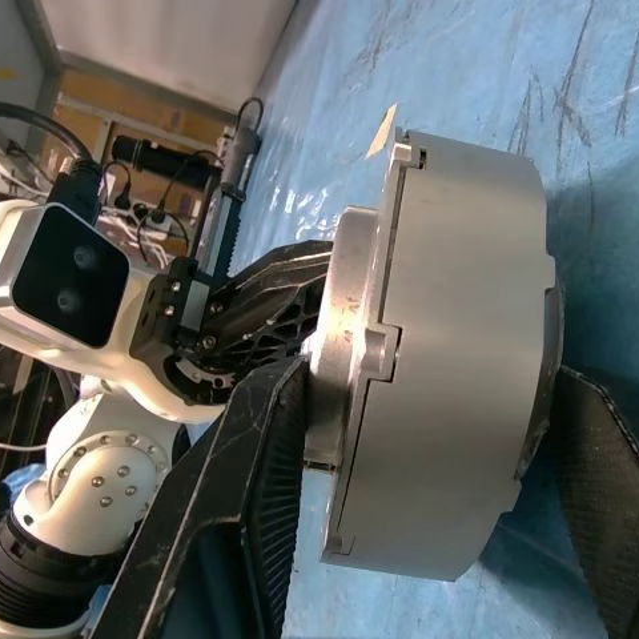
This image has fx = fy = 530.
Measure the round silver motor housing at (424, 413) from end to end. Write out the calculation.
Physical size ~ 8.6 cm
Endpoints: (395, 572), (475, 147)
Size in the image = sqrt((475 - 395)**2 + (572 - 147)**2) = 432 px
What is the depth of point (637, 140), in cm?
10.8
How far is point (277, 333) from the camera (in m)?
0.165
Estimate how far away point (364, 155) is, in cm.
28.4
